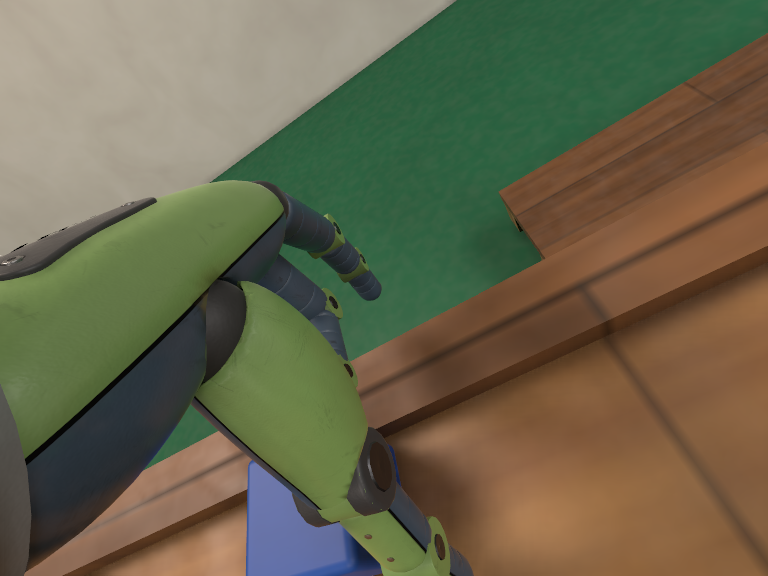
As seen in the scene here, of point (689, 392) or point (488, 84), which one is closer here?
point (689, 392)

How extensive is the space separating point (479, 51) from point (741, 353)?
6.896 ft

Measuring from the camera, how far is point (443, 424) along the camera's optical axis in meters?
0.190

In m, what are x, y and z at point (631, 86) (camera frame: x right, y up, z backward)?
(0.843, 0.686, -1.361)

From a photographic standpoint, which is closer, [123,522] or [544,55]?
[123,522]

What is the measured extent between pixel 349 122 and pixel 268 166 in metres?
0.571

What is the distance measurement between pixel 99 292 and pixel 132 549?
0.866 ft

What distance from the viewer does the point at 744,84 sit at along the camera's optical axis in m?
0.996

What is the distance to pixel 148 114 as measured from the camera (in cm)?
227.3

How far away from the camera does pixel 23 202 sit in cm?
247.4

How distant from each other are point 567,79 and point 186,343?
1.816 metres

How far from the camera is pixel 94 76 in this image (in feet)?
6.811

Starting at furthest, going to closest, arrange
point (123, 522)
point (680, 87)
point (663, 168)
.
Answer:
1. point (680, 87)
2. point (663, 168)
3. point (123, 522)

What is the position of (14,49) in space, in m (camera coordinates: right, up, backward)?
(-1.774, 1.145, -1.917)

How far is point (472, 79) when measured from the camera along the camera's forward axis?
1809mm

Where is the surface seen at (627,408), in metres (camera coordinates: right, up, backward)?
(0.096, -0.047, -0.157)

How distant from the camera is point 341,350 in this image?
162 millimetres

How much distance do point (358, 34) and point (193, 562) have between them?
100.18 inches

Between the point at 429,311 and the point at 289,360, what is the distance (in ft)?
4.134

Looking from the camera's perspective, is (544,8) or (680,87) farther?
(544,8)

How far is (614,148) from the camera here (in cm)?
109.1

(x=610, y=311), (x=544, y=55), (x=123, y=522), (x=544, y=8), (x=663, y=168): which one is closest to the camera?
(x=610, y=311)

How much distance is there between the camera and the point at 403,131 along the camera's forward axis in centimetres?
187.8
